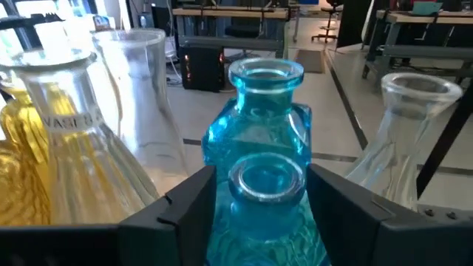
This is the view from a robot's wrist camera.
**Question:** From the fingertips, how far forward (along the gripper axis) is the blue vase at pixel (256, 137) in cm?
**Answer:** 3.3 cm

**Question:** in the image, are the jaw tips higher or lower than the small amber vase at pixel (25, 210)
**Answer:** higher

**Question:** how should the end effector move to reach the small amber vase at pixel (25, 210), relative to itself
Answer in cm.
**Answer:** 15.6 cm left, 4.9 cm down, 3.5 cm forward

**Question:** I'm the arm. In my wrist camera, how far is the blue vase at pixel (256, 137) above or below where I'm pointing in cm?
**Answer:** 0.5 cm up

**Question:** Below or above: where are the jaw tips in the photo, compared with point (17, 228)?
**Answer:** above

